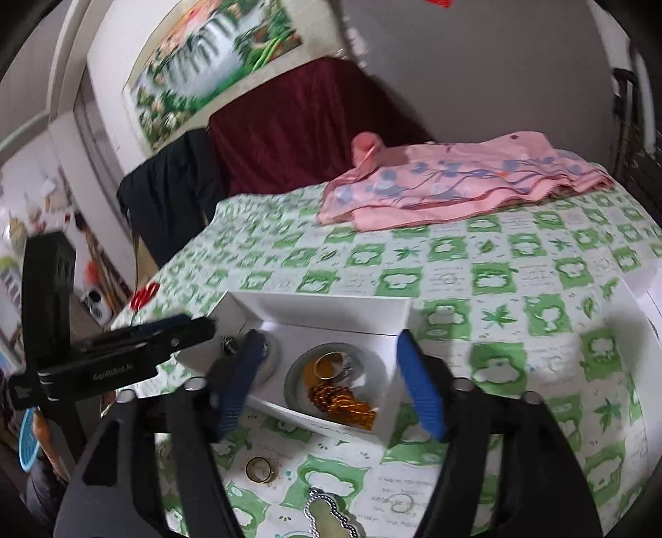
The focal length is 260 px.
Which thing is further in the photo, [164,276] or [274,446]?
[164,276]

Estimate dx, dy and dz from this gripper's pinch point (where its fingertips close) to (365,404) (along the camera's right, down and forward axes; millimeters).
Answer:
(21, 45, 11)

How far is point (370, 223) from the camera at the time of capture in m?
0.33

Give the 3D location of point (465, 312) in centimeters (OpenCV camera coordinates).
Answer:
(11.3, 3.4, 18.8)

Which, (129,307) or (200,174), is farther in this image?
(200,174)

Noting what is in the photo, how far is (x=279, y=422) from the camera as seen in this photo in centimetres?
16.6

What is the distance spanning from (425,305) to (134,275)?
2.94 m

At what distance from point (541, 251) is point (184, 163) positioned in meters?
0.97

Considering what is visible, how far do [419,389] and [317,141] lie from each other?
0.53 meters

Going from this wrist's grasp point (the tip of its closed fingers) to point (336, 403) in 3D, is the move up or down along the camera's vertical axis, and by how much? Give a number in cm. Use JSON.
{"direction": "down", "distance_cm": 4.6}

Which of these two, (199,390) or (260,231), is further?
(260,231)

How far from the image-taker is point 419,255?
0.862 ft

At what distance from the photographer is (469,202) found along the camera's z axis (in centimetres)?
28.8

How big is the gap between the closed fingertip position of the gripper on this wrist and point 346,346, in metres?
0.07

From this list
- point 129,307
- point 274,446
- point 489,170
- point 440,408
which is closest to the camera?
point 440,408

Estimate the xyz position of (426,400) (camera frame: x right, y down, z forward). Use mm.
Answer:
(35, 46, 78)

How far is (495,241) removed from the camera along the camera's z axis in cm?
23.6

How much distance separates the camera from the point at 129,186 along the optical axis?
762mm

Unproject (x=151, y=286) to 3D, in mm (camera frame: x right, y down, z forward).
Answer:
(-382, 33, 452)

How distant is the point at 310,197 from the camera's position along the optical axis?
20.25 inches

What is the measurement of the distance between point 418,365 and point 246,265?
1.082ft

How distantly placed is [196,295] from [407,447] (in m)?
0.35

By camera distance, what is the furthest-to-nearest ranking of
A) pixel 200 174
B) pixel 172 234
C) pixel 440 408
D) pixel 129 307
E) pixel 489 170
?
pixel 172 234 → pixel 200 174 → pixel 129 307 → pixel 489 170 → pixel 440 408

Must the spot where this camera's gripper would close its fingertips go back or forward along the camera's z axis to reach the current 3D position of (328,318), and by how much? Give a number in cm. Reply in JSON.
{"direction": "forward", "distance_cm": 8.2}

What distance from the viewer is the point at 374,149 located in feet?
1.53

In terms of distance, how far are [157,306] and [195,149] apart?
62.0 cm

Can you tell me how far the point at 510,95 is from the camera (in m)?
0.40
